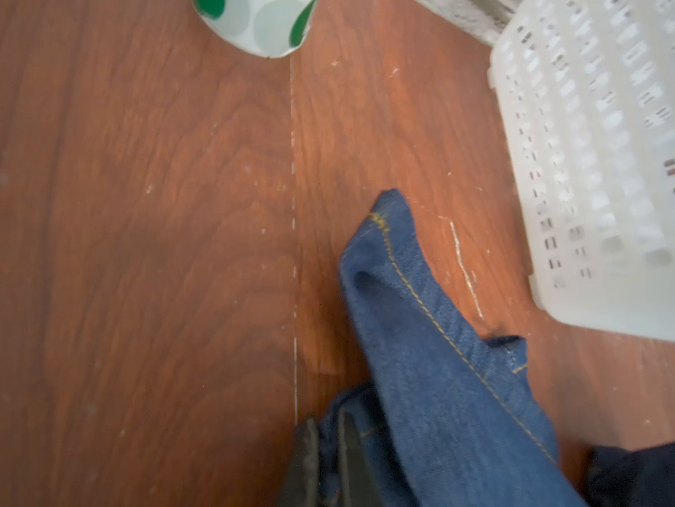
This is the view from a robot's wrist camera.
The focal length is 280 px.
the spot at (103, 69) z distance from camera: 9.6 cm
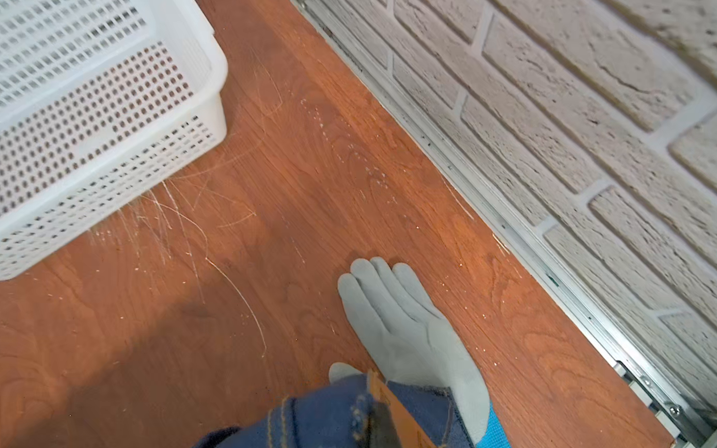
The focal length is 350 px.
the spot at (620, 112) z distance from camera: 22.6 cm
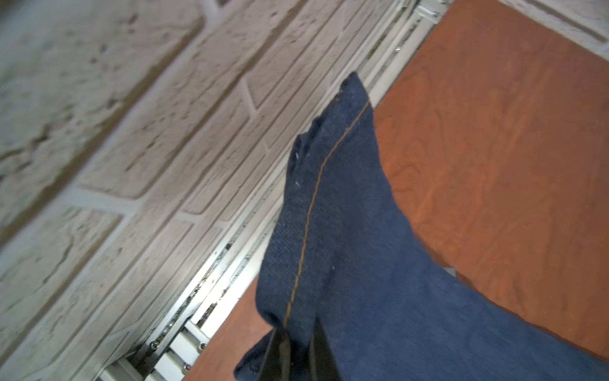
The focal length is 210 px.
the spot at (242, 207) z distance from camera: 33.7 cm
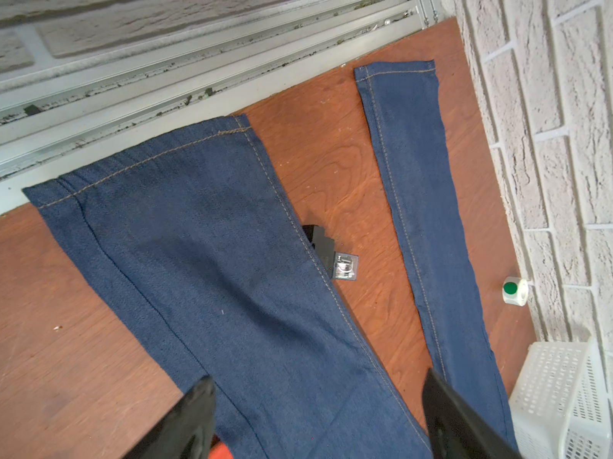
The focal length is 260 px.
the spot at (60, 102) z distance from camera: 22.0 cm
